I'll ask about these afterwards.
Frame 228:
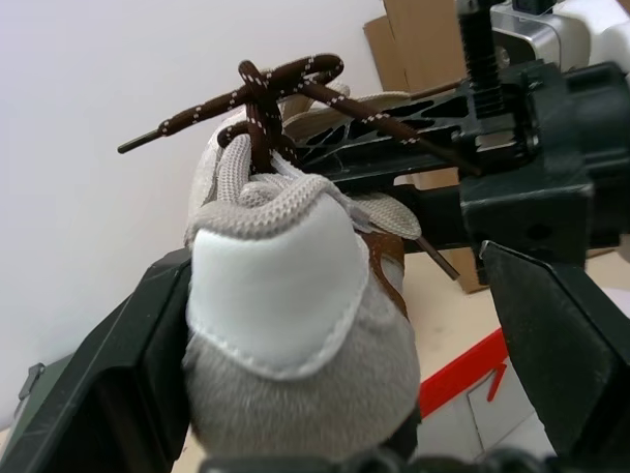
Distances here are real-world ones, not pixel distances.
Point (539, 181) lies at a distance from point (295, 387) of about 7.0 centimeters.
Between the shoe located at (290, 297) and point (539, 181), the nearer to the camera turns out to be the shoe located at (290, 297).
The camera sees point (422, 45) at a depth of 41.2 centimeters.
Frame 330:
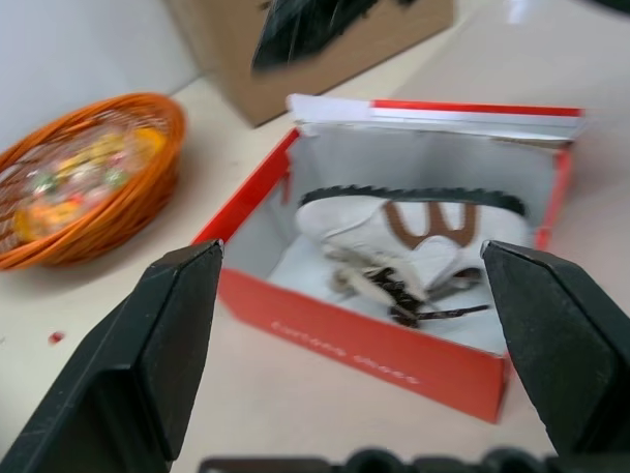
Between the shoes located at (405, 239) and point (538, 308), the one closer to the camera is point (538, 308).
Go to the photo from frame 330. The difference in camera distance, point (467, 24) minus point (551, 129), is 33.5 centimeters.
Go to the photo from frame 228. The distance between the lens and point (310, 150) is 12.2 centimeters.
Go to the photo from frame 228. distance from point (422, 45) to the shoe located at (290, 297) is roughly 41.7 centimeters
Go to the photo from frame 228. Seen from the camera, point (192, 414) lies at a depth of 7.1 centimeters.
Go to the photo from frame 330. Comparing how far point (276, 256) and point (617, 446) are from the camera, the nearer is point (617, 446).
